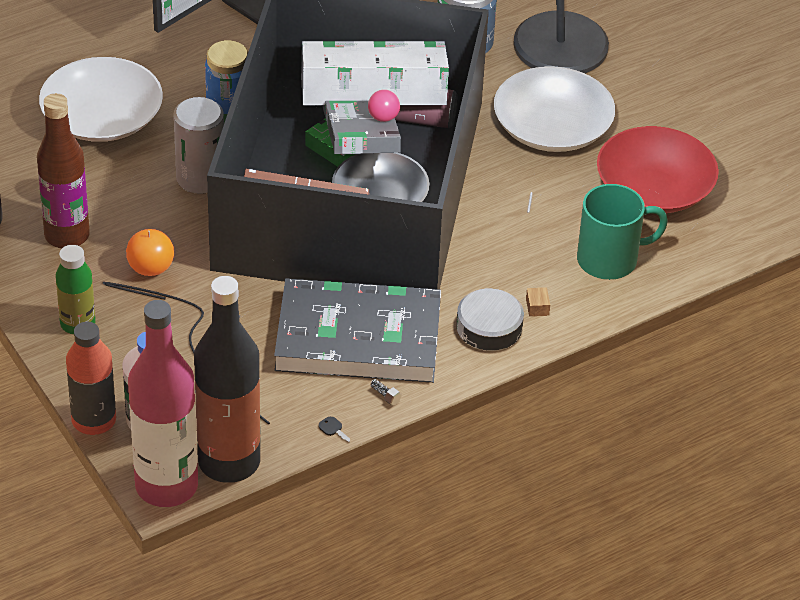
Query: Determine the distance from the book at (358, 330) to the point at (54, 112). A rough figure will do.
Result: 0.5 meters
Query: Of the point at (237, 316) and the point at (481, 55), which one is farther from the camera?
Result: the point at (481, 55)
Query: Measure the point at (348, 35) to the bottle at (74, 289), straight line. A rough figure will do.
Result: 0.6 meters
